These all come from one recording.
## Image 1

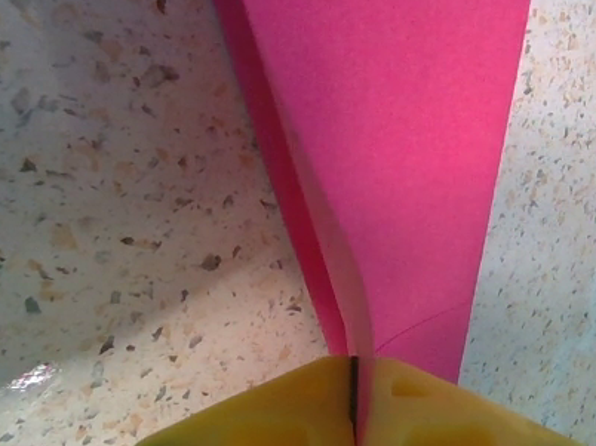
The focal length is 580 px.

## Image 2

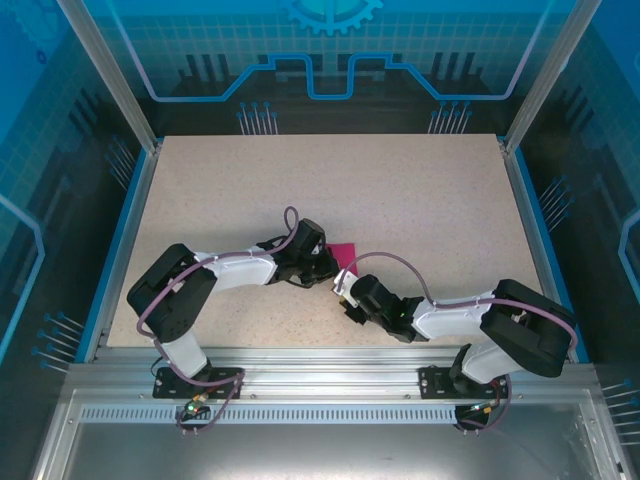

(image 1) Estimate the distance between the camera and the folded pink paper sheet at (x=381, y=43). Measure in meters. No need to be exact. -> about 0.12 m
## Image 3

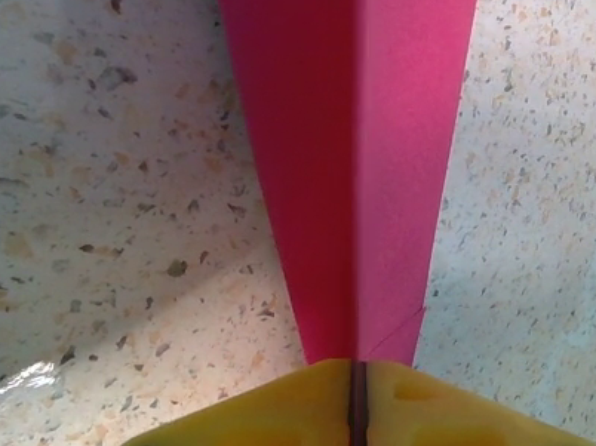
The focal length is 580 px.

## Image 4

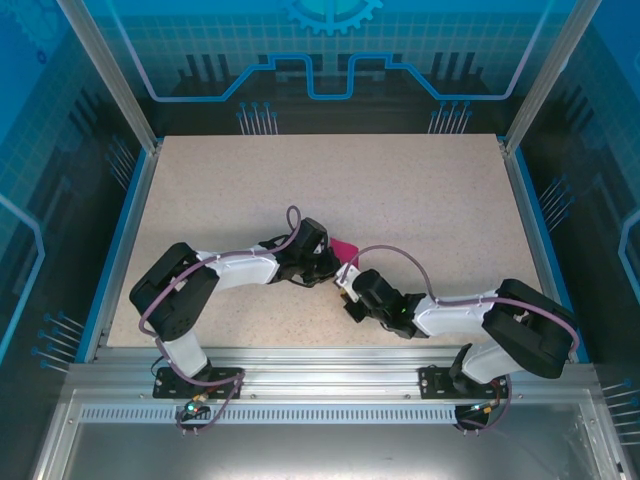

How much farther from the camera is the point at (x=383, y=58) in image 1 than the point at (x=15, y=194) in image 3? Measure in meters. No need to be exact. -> 0.03 m
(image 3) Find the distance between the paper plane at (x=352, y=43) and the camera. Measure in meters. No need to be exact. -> about 0.09 m
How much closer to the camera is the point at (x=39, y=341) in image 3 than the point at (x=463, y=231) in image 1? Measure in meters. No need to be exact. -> 0.05 m
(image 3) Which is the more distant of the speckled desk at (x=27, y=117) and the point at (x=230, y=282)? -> the point at (x=230, y=282)
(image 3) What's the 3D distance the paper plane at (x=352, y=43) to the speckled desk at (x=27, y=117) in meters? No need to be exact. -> about 0.05 m
